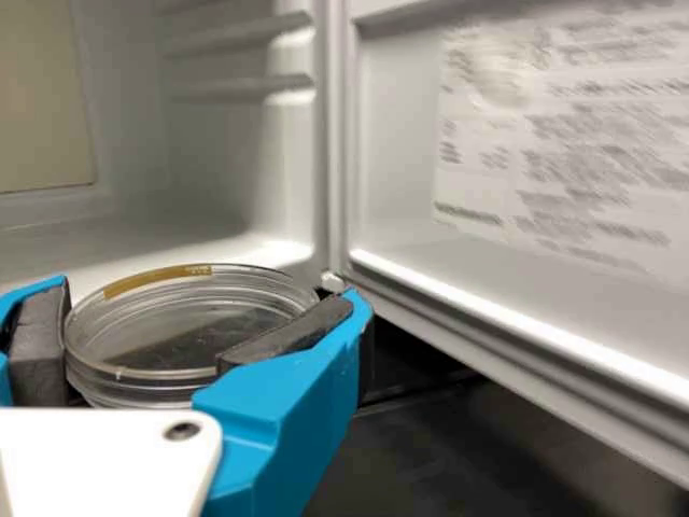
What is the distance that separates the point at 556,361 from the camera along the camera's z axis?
0.245 meters

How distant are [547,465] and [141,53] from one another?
1.805ft

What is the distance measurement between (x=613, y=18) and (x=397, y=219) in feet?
0.588

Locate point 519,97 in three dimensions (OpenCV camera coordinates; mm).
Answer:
(87, -77, 238)

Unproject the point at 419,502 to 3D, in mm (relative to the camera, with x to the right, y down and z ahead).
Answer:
(41, 128, 252)

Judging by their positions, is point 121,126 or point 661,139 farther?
point 121,126

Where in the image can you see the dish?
(188, 329)

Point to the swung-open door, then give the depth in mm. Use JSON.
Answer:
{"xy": [506, 280], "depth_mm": 268}

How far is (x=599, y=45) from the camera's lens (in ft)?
0.658

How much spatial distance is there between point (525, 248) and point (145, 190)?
473mm

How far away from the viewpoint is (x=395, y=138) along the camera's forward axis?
32.9cm

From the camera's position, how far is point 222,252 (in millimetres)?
437

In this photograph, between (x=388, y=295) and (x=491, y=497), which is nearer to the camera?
(x=491, y=497)

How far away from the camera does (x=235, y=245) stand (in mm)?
462

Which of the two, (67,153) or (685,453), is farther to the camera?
(67,153)

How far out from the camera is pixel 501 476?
266 mm

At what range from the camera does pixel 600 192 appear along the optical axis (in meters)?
0.212

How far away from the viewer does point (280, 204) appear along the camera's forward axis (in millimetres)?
450

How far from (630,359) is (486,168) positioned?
116 millimetres
